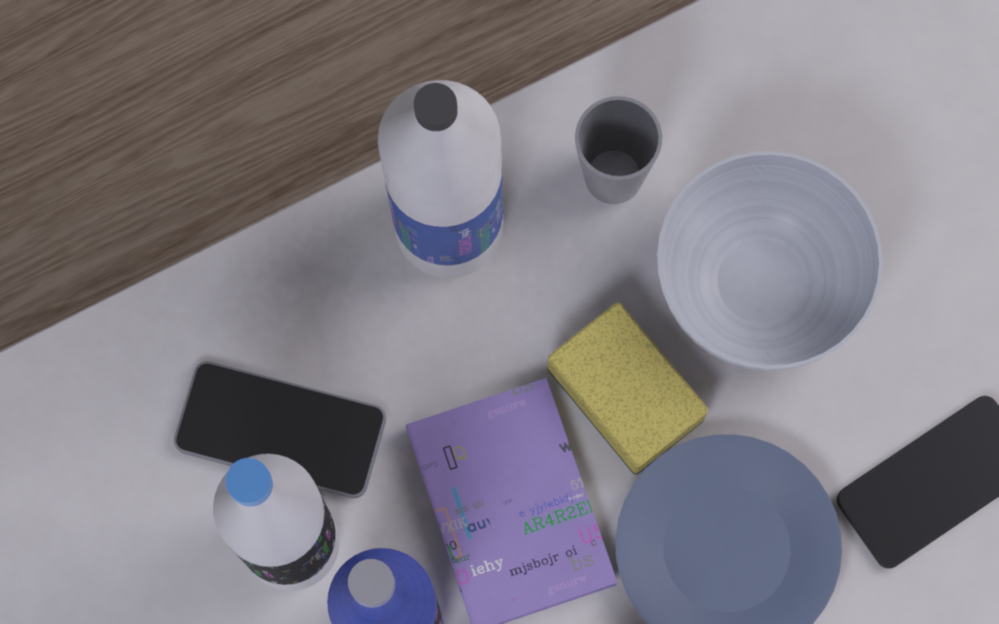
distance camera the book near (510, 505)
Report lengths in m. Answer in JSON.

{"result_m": 1.84}

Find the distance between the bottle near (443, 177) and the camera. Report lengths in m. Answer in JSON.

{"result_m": 1.66}

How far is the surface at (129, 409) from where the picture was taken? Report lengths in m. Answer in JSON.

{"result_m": 1.88}

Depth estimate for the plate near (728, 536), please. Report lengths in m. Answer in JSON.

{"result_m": 1.85}

